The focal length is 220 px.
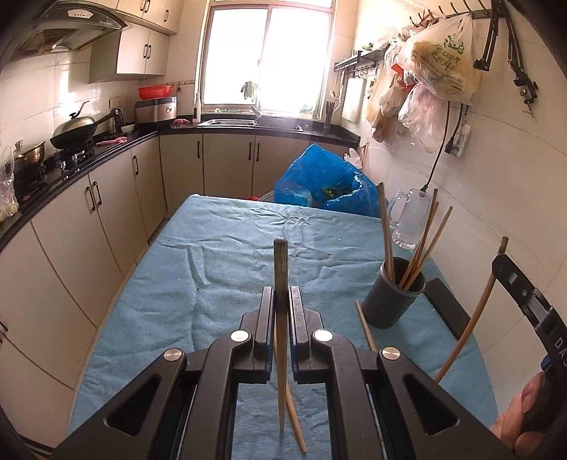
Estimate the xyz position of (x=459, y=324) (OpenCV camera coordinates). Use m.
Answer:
(0.375, 0.185, 0.317)

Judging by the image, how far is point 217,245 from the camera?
0.445 metres

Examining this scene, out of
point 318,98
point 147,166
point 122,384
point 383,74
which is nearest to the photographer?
point 122,384

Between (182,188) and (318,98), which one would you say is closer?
(182,188)

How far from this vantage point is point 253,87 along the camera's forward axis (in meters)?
1.423

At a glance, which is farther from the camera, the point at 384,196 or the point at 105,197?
the point at 105,197

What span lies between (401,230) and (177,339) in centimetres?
57.0

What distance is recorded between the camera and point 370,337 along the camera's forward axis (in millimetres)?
309

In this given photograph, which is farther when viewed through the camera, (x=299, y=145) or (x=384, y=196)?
(x=299, y=145)

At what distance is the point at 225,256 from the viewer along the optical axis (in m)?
0.422

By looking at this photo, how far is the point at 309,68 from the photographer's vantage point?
1.531 meters

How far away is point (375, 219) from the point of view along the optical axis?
24.99 inches

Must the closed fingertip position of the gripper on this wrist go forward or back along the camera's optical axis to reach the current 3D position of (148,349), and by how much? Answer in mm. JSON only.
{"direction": "forward", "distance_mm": 106}

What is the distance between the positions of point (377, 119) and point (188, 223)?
3.178 feet

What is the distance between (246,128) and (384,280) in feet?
4.415

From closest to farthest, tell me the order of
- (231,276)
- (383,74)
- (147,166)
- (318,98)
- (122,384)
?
(122,384) → (231,276) → (383,74) → (147,166) → (318,98)

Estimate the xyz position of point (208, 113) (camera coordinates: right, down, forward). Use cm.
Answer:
(-66.1, -112.5, 167.5)

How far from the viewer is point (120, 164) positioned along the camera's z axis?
917mm

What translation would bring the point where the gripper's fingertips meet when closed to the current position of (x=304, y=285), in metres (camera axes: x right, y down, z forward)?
(0.042, 0.054, 0.259)

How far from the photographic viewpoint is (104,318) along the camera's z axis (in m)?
0.833

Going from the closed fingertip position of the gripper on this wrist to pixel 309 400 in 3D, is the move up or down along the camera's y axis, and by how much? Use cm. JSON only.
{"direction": "down", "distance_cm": 17.7}

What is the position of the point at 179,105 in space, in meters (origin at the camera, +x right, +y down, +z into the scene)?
(-0.945, -1.225, 1.592)

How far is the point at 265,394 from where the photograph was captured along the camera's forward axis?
8.83 inches

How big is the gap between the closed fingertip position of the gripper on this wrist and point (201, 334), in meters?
0.217

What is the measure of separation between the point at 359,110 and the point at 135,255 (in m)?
1.850

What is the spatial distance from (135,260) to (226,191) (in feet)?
2.750

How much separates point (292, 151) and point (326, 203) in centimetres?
87.3
